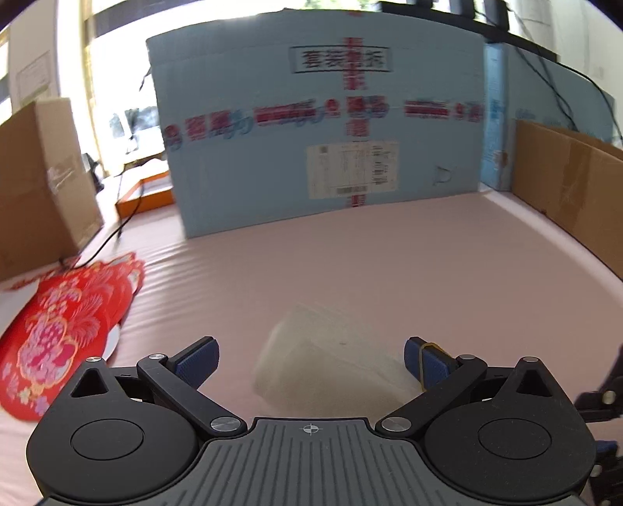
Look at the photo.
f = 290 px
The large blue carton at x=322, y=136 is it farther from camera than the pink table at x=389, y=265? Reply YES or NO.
YES

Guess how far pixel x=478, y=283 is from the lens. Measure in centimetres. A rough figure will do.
25 cm

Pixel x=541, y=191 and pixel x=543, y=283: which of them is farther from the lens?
Pixel x=541, y=191

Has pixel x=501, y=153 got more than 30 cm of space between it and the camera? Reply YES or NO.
YES

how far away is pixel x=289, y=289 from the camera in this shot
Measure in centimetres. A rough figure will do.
27 cm

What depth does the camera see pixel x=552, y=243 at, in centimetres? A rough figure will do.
30 cm

